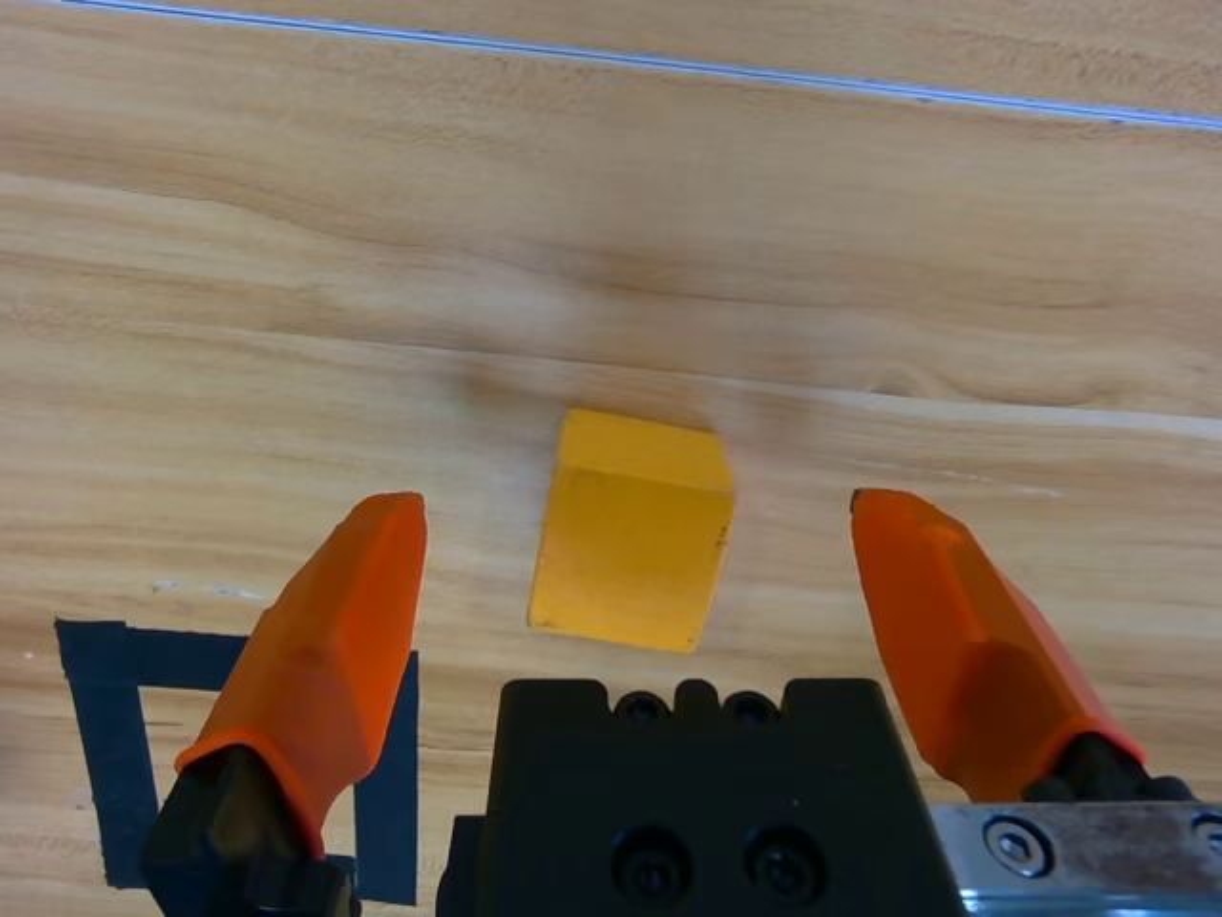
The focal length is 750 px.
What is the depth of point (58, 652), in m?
0.213
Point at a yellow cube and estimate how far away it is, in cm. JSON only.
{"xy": [631, 530], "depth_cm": 15.6}
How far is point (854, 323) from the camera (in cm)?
17.9
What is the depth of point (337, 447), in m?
0.190
